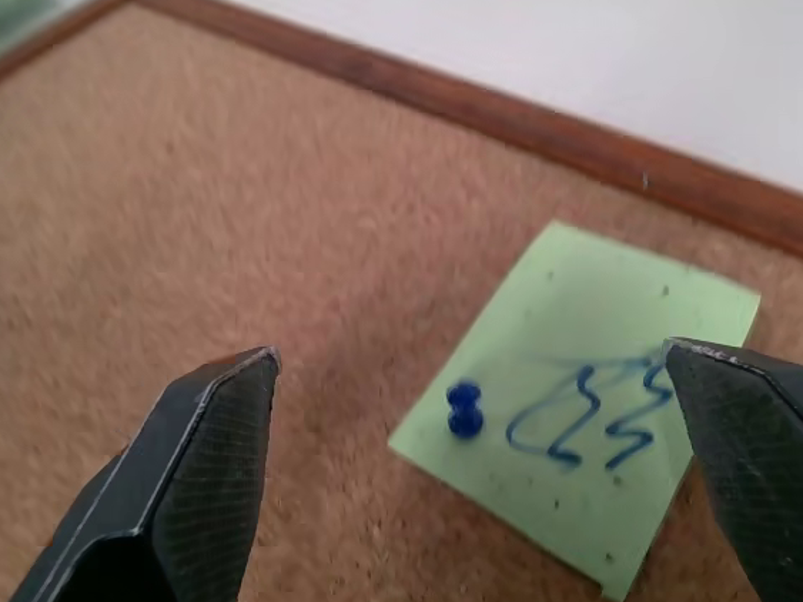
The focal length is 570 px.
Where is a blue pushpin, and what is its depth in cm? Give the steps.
Position in the image: (467, 420)
Edges: (463, 381), (466, 438)
Size in the image = √((466 - 463)² + (438 - 381)²) = 57 px
True size ≈ 1.2 cm
Depth = focal length × true size / size in the image = 570 × 1.2 / 57 = 12.0 cm
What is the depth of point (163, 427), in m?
0.070
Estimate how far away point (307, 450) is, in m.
0.125
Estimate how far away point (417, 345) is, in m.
0.135
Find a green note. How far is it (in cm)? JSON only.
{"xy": [578, 458], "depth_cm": 11.4}
